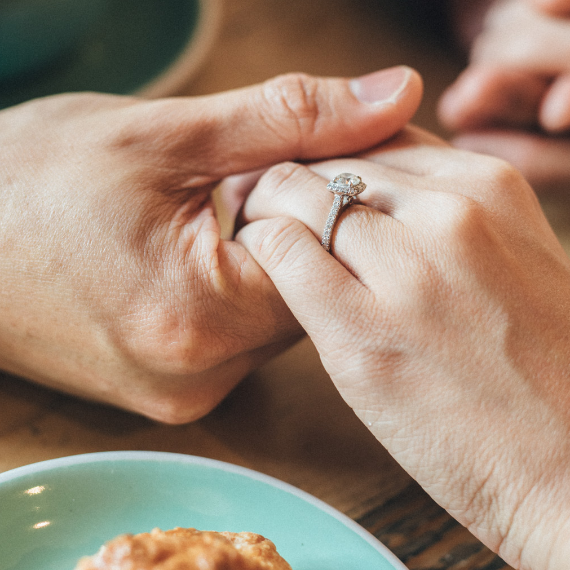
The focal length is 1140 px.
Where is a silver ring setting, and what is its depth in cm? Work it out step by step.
Pixel: (341, 202)
Edges: (323, 248), (352, 174)
Apparent size = √((352 - 323)² + (248 - 174)²) = 79 px
True size ≈ 2.0 cm
Depth = focal length × true size / apparent size = 1140 × 2.0 / 79 = 28.9 cm
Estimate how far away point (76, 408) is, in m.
0.302
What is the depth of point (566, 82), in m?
0.388
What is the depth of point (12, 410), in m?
0.300
